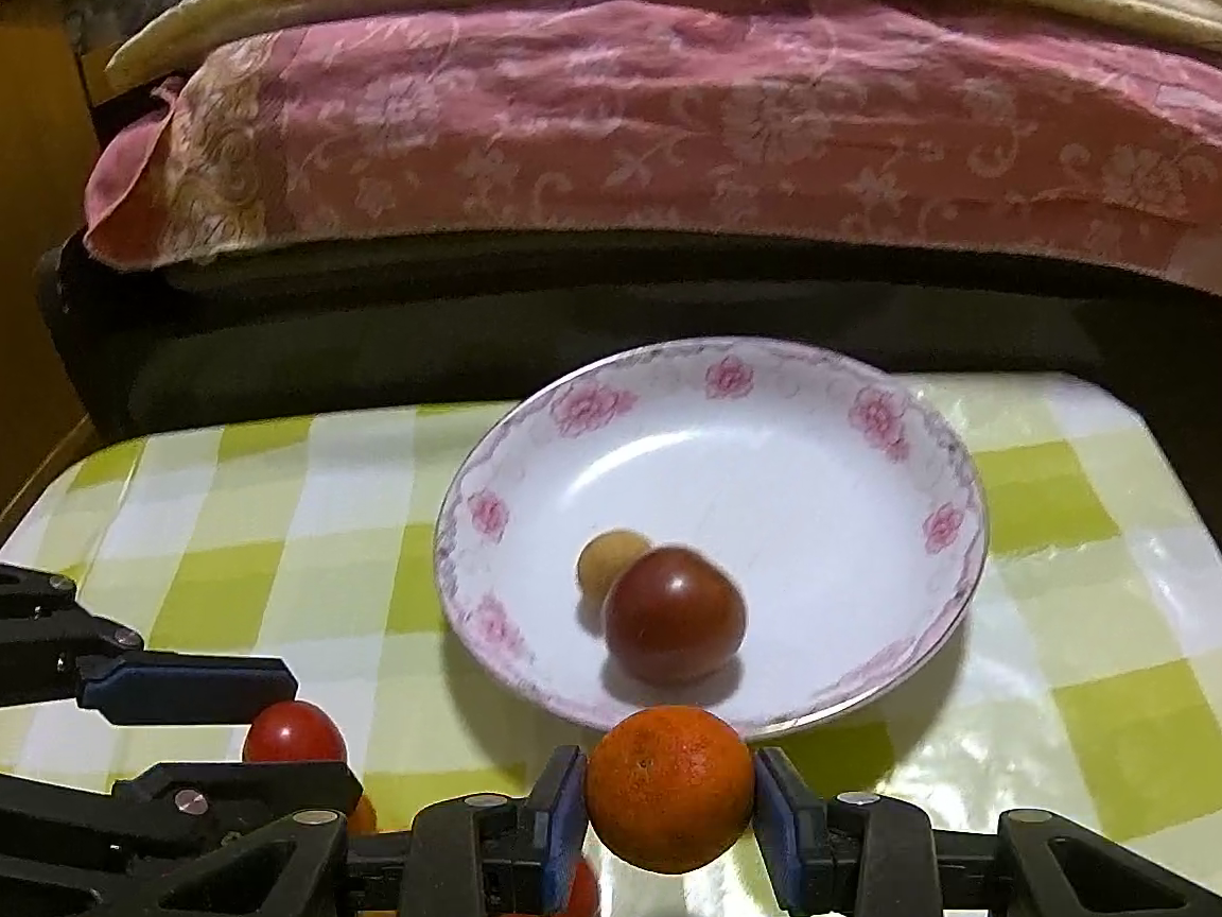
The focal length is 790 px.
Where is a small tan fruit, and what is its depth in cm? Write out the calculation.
Location: (605, 563)
Edges: (580, 589), (632, 530)
Size in pixels = sqrt((632 - 580)**2 + (589 - 530)**2) = 79 px
Actual size ~ 2.5 cm
Distance = focal length * actual size / size in pixels = 790 * 2.5 / 79 = 25.0 cm
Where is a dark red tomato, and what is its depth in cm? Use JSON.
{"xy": [674, 616], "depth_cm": 21.7}
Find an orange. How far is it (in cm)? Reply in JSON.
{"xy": [668, 789], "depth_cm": 12.5}
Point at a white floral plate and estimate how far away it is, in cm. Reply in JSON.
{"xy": [884, 465], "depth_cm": 27.9}
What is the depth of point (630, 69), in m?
0.269
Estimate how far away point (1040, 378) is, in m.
0.319
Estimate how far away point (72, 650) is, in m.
0.139
